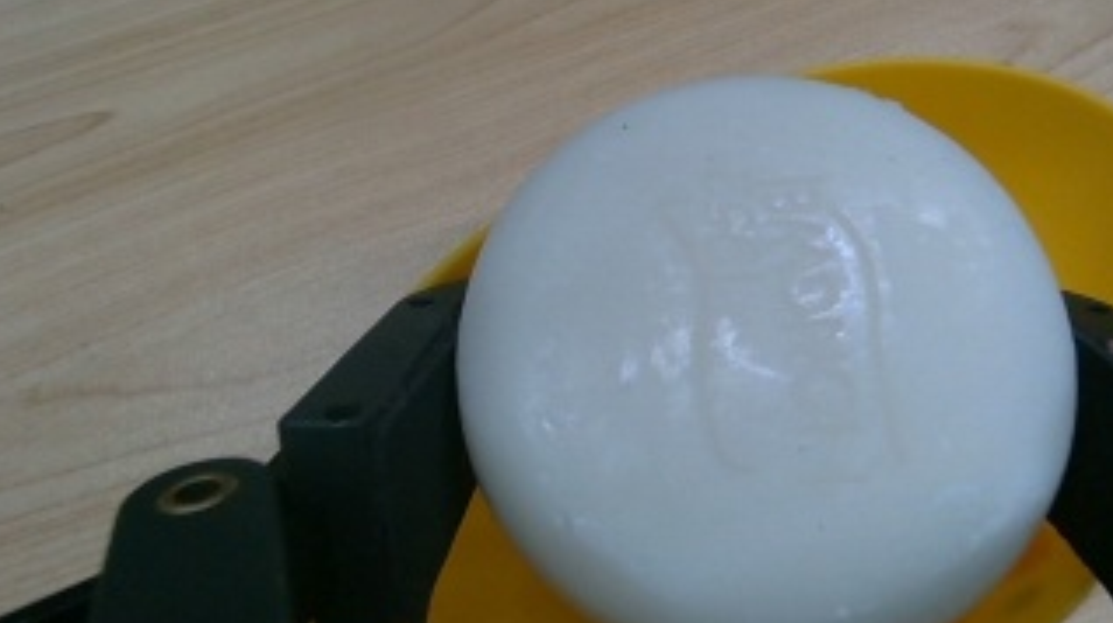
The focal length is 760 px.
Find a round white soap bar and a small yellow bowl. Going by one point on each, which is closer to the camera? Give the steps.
Round white soap bar: at (768, 365), depth ~ 7.0 cm
Small yellow bowl: at (1097, 183), depth ~ 10.9 cm
Depths: 7.0 < 10.9
Answer: round white soap bar
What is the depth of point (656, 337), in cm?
7.1
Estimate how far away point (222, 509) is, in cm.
6.2
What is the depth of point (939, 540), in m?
0.065
